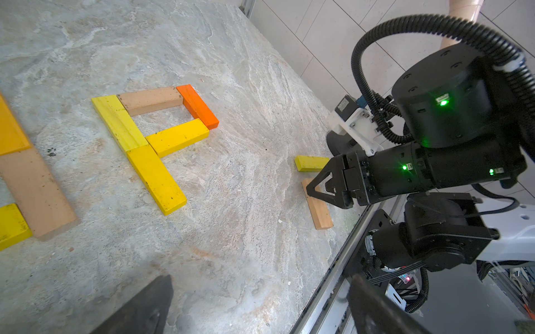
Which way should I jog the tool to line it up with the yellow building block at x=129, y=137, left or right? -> left
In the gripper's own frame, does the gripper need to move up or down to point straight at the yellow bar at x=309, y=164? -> down
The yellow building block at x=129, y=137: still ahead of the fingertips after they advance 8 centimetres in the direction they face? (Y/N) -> Y
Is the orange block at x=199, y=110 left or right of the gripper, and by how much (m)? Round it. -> left 0.10 metres
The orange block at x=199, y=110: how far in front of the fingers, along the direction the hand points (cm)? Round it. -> approx. 27 centimetres
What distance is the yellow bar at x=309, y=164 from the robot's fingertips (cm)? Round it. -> approx. 31 centimetres
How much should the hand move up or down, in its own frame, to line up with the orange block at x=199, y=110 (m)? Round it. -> up 0.04 metres
